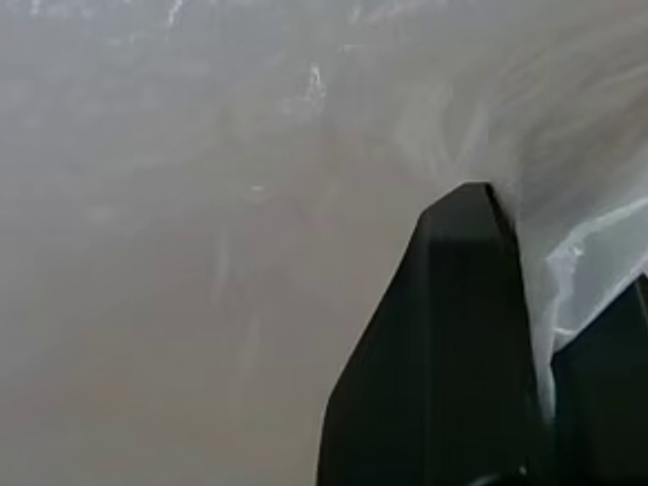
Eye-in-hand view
> Report the depth value at the spot at <498, 274>.
2.6 inches.
> How far are the spot at <451, 203> and the spot at <578, 371> from each other?
0.7 inches.
> how far is the spot at <336, 484> from the spot at <635, 240> in real life
1.1 inches.
> Tell me if the spot at <635, 240> is nearer to the camera than 1.3 inches. Yes or no?
No.
> Any idea how far the spot at <356, 418> is from the spot at <498, 274>?
0.6 inches.
> Where along the depth axis is the spot at <513, 269>, counting from the camera?
2.6 inches.
> Please tell me the depth of the spot at <356, 418> as seen from the camera.
2.5 inches.
> Work out how far the spot at <578, 371> is from the camera's viewpoint.
2.4 inches.
